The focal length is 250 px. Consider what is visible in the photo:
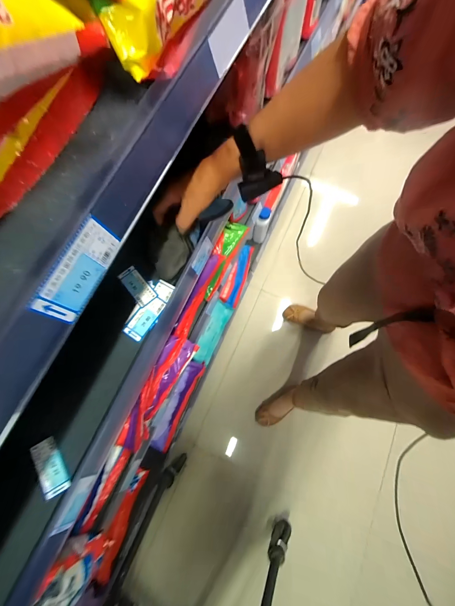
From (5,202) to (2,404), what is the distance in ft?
0.495

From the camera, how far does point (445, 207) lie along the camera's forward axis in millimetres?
198

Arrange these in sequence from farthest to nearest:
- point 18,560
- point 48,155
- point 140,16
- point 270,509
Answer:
1. point 270,509
2. point 18,560
3. point 48,155
4. point 140,16

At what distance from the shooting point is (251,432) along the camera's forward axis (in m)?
1.266

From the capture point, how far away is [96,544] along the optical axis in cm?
60.8

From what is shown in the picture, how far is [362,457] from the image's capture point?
3.980 ft

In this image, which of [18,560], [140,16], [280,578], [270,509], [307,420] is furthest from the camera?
[307,420]

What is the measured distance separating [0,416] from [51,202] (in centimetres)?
16.5

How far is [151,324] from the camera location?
44.6 centimetres

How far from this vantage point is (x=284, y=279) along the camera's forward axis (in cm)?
128.1

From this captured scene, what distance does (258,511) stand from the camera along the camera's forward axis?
1082mm

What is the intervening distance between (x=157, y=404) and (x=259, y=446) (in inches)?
30.59

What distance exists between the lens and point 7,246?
0.600 feet

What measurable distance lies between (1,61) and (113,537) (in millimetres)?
1201

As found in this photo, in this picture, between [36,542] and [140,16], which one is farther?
[36,542]

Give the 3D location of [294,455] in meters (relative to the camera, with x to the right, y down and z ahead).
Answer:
(0.328, 0.751, 1.226)

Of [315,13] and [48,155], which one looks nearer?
[48,155]

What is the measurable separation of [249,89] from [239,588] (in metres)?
1.575

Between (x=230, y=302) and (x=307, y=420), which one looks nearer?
(x=230, y=302)

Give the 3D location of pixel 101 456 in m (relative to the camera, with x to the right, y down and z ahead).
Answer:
(-0.215, 0.261, 0.424)

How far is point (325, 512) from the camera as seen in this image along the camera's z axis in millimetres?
1108

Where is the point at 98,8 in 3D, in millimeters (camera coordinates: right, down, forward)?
(-93, -212, 180)

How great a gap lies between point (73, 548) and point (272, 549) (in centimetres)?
72.5
